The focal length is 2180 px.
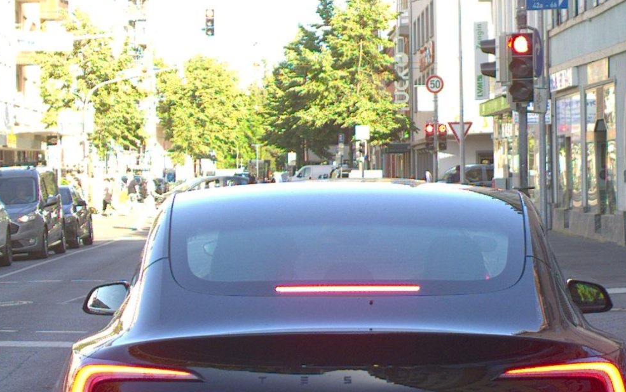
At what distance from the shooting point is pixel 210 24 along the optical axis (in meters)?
64.8

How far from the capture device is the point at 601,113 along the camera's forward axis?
49.1 m

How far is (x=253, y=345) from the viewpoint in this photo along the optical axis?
229 inches

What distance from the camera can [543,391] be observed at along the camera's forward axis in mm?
5865

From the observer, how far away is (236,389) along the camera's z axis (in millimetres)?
5742
